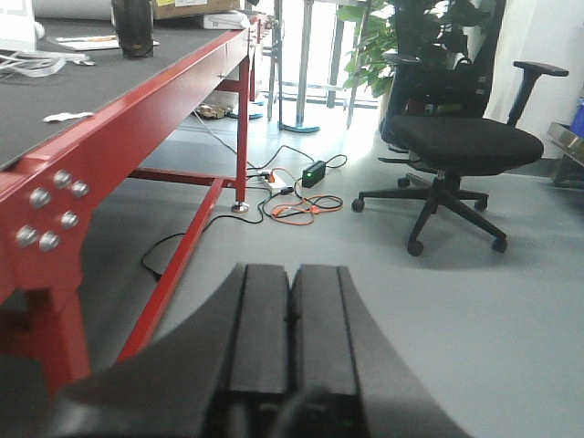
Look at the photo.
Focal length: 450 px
Q1. Taking depth into account, what's the distance between the surface at (40, 48) and the surface at (119, 49)?
A1. 0.16 m

Q2. camera to the surface at (40, 48) longer than camera to the surface at (548, 210)? Reply YES or NO.
A2. NO

Q3. The surface at (535, 380) and the surface at (496, 212): which one is nearer to the camera?
A3. The surface at (535, 380)

Q4. Estimate depth: the surface at (119, 49).
A4. 1.03 m

Q5. The surface at (94, 79) — depth?
A5. 0.77 m

Q6. Tell me how far into the scene the surface at (370, 208) sits, measured from the camera.
A6. 2.06 m

Q7. What's the straight distance from the surface at (94, 79) over to the surface at (496, 212)?
A7. 1.91 m

